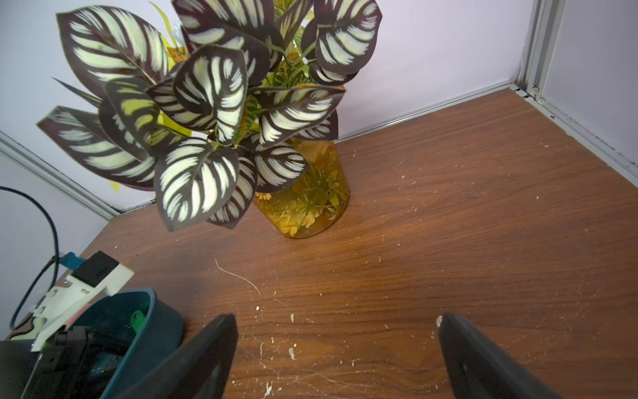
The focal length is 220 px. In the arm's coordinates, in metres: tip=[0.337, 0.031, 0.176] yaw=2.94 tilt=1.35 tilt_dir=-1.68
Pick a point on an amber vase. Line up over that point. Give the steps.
Amber vase: at (307, 200)
Where the gripper would land: below the image
Error right in the image ≈ -0.071 m
Error up in the image ≈ 0.203 m
Image right, in the arm's axes = (cos(yaw), sin(yaw)) = (cos(2.94), sin(2.94)) = (-0.980, 0.200)
Image up, in the arm's axes = (-sin(yaw), cos(yaw)) = (-0.200, -0.980)
Move = error right * image right + error up * image up = -0.071 * (-0.980, 0.200) + 0.203 * (-0.200, -0.980) = (0.029, -0.213) m
New position = tip + move = (0.337, 0.031) + (0.029, -0.213) = (0.366, -0.182) m
Length of the move = sqrt(0.029^2 + (-0.213)^2) = 0.215 m
Lined up before moving (within 0.02 m)? 0.215 >= 0.02, so no
